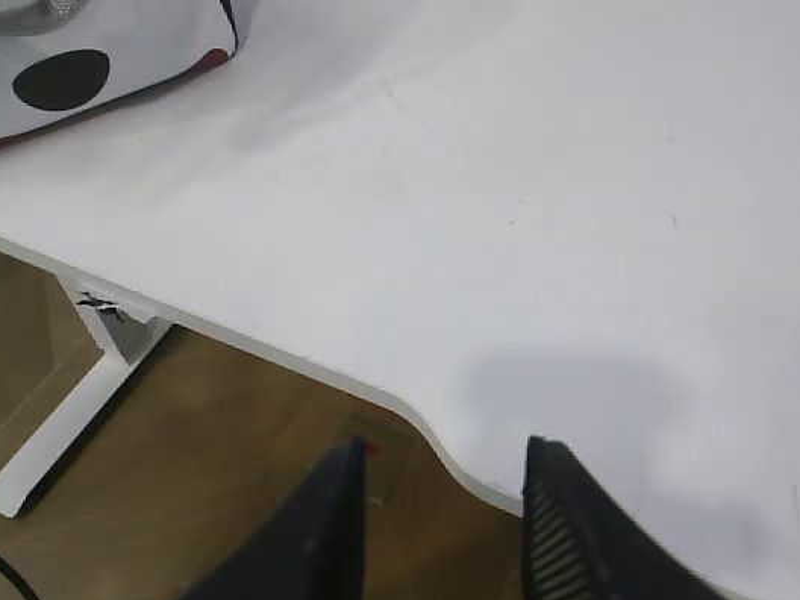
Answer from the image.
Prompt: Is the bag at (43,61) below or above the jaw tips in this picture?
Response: Above.

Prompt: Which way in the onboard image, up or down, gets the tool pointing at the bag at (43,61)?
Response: Up.

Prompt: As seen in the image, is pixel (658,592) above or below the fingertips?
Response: Below.

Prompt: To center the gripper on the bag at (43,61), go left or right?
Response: Left.

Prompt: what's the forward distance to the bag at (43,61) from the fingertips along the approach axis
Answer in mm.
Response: 348 mm.

